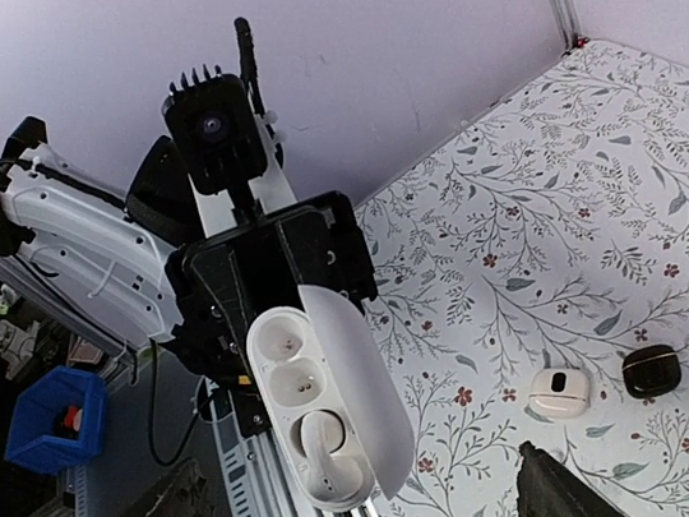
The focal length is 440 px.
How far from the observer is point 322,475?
10.8 cm

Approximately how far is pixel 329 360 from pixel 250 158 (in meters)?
0.107

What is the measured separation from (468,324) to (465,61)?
0.459m

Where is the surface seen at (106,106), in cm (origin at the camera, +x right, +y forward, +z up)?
(-32.8, 51.3, 20.7)

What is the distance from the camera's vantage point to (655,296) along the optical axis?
0.347m

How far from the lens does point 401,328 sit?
1.609 feet

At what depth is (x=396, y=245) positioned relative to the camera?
0.574 m

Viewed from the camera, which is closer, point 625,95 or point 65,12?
point 65,12

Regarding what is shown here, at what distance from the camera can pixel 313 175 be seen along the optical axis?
68.8 cm

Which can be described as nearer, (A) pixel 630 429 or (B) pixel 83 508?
(A) pixel 630 429

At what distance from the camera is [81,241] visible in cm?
31.3

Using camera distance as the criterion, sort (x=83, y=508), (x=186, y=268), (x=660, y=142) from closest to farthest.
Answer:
1. (x=186, y=268)
2. (x=660, y=142)
3. (x=83, y=508)

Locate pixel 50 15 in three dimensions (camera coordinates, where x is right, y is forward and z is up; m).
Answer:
(-0.381, 0.412, 0.310)

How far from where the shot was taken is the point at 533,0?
628 mm

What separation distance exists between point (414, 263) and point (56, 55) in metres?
0.550

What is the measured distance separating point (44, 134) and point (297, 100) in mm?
379

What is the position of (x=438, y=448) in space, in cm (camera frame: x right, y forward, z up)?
(8.9, 38.2, -18.1)

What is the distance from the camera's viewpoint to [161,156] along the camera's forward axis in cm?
26.8

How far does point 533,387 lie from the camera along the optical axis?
350mm

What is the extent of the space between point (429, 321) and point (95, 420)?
59.2 centimetres

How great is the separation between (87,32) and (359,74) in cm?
39.7

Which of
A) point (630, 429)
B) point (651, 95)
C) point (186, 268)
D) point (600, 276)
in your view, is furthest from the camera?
point (651, 95)

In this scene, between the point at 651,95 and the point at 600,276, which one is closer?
the point at 600,276
